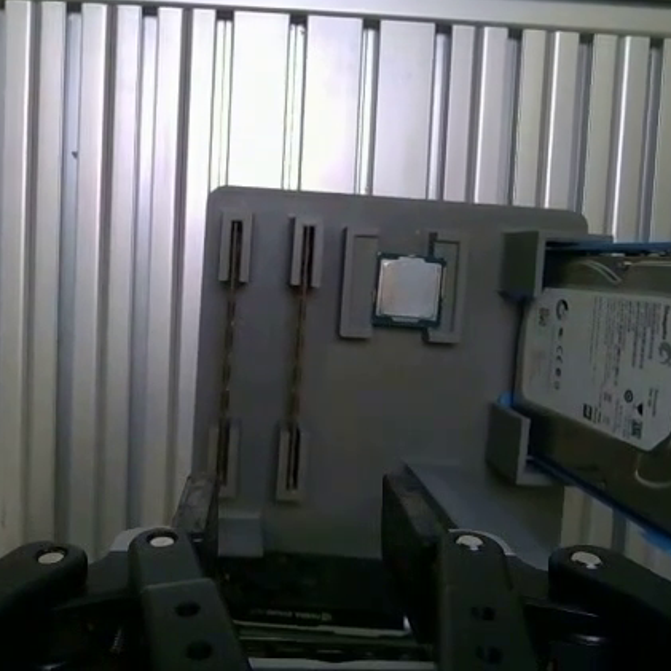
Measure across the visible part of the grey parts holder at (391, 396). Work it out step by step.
True size ≈ 16.8 cm
Edge pixels: (200, 368), (508, 389)
Apparent size = √((508 - 200)² + (389 - 368)²) = 309 px
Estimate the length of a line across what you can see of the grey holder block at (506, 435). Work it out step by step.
True size ≈ 4.5 cm
Edge pixels: (495, 403), (523, 484)
Apparent size = √((523 - 495)² + (484 - 403)²) = 86 px
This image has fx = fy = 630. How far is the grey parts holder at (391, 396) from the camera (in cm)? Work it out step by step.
Distance from the camera = focal length × true size / apparent size = 630 × 16.8 / 309 = 34.3 cm
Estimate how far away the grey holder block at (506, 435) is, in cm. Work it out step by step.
Distance from the camera = focal length × true size / apparent size = 630 × 4.5 / 86 = 33.0 cm
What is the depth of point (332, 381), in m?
0.34
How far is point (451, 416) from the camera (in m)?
0.34
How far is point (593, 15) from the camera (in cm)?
33.9
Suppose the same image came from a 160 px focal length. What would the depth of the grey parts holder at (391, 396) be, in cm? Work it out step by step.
Distance from the camera = focal length × true size / apparent size = 160 × 16.8 / 309 = 8.7 cm
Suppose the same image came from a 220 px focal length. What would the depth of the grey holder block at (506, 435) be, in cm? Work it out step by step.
Distance from the camera = focal length × true size / apparent size = 220 × 4.5 / 86 = 11.5 cm
